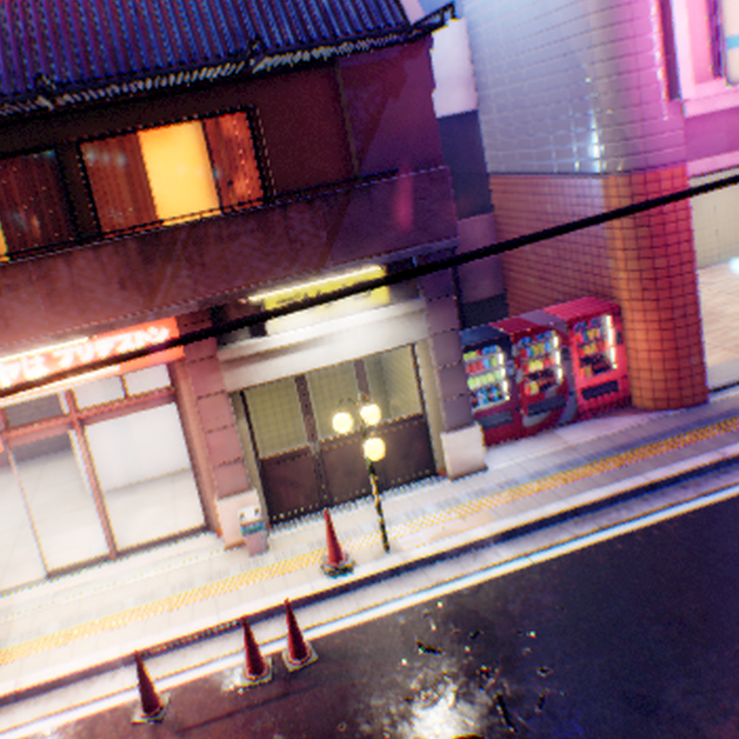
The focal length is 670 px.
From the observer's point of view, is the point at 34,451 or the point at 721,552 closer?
the point at 721,552

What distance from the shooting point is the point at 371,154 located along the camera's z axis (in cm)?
950

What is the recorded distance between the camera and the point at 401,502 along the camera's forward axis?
1194 centimetres

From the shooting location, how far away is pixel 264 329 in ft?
35.2

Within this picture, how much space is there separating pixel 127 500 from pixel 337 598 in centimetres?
555

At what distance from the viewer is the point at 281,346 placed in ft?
35.1

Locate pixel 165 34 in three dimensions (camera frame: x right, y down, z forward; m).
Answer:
(-2.81, -4.61, 8.46)

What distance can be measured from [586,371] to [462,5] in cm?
876

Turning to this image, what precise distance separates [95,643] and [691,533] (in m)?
8.50

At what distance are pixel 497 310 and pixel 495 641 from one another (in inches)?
405

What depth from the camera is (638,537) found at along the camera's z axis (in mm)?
10522

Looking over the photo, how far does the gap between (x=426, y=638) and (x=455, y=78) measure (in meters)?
12.0

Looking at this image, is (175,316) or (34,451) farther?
(34,451)

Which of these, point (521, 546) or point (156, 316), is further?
point (521, 546)

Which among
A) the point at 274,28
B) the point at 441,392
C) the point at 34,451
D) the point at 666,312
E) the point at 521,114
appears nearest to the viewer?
the point at 274,28

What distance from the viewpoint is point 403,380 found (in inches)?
533

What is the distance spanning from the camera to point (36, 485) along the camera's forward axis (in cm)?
1484

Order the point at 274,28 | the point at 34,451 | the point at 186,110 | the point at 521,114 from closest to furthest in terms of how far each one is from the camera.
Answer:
the point at 274,28, the point at 186,110, the point at 521,114, the point at 34,451

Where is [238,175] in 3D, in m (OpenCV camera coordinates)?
(-2.15, -3.18, 10.48)

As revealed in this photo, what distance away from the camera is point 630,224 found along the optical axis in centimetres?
1240

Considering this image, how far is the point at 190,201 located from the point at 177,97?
1.72 m

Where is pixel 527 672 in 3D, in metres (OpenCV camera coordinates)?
(1.74, 3.38, 8.57)

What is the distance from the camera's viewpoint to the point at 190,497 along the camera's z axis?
13.2m
